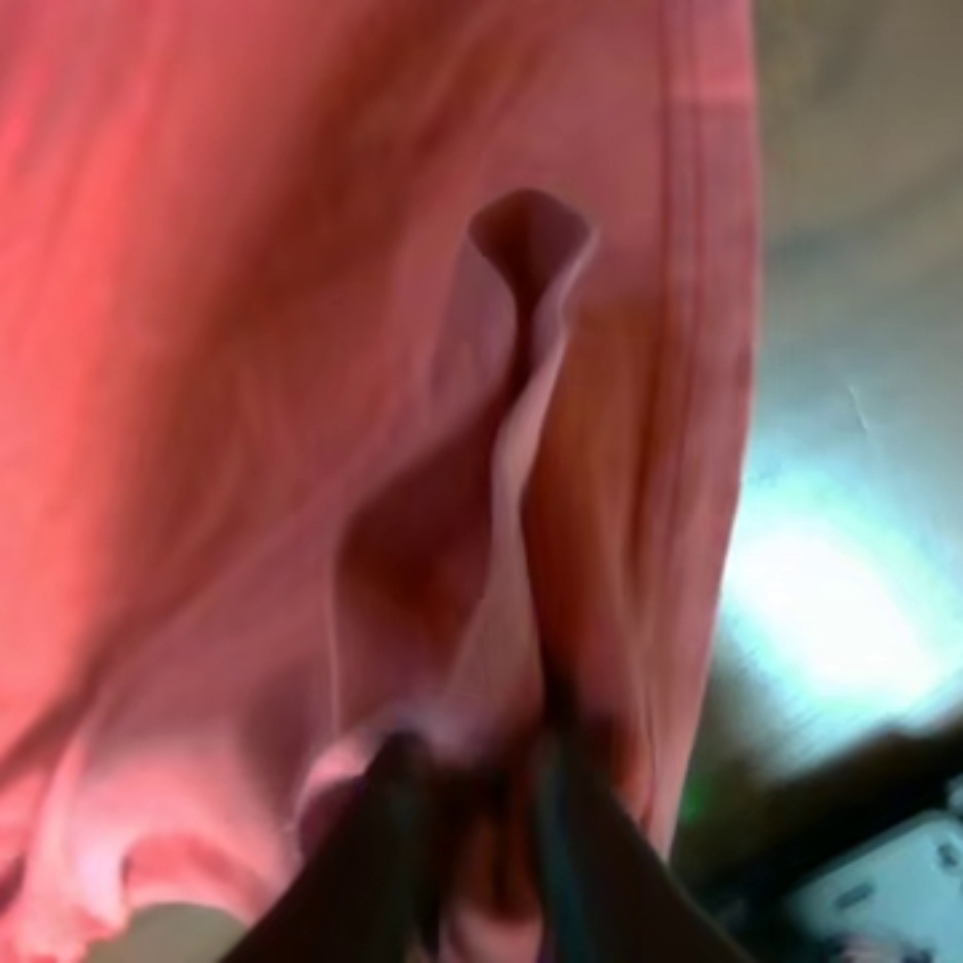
The red cloth @ (218, 271) is located 21 cm from the end effector's fingertips.
